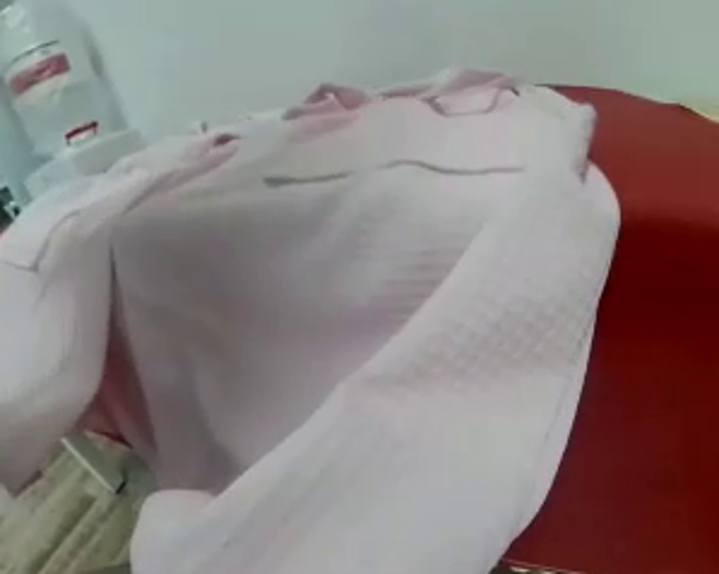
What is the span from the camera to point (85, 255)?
20.2 cm

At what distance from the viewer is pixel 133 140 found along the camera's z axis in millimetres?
941

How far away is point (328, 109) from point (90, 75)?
3.074 ft

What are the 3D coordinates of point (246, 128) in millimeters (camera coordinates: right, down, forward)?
(-109, -171, 367)

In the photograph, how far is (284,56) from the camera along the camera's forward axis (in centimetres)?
83.1

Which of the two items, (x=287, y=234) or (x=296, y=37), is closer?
(x=287, y=234)

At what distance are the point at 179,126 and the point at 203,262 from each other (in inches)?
39.21

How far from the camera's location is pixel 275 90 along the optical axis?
0.88m

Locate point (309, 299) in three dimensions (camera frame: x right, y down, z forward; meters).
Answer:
(-0.023, 0.005, 0.174)

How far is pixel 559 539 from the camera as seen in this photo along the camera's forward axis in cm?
21.2

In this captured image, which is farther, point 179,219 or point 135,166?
point 135,166

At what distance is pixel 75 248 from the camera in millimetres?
202

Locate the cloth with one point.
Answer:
(364, 361)

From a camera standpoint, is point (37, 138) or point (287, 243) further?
point (37, 138)

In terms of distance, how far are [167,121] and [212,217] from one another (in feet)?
3.34

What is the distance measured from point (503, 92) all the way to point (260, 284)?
29.1 cm

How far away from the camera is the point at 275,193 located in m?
0.18

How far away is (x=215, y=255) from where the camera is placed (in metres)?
0.19
